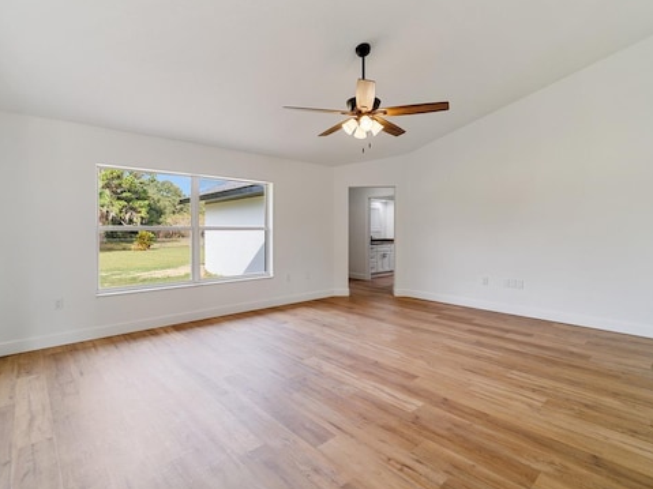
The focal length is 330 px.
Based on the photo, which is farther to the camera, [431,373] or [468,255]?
[468,255]

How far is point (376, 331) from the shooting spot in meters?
4.28

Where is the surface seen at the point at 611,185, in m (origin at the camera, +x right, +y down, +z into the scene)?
(3.61, -0.75, 4.19)

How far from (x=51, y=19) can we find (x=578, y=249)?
6.04m

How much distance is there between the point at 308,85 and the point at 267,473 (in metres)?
3.43

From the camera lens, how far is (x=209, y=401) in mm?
2560

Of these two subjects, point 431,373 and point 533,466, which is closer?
point 533,466

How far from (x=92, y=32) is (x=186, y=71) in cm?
77

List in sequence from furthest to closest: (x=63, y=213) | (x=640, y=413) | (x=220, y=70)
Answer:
(x=63, y=213) > (x=220, y=70) > (x=640, y=413)

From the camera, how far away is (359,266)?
885 centimetres

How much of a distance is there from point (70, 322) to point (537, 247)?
242 inches

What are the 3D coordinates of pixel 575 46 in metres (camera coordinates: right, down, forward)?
(2.85, -2.27, 3.72)

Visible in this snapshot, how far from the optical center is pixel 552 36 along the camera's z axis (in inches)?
135

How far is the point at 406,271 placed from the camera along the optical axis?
645cm

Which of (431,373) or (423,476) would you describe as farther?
(431,373)

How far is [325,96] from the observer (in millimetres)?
3766

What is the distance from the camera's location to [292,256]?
6.03m

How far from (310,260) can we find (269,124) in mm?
2777

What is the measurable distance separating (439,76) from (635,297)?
3.57 meters

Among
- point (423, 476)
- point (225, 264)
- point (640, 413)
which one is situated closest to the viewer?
point (423, 476)

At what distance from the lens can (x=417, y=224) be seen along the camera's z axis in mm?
6258

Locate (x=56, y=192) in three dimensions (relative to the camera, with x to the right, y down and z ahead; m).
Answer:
(-3.06, -0.60, 3.68)

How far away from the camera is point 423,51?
10.7 ft
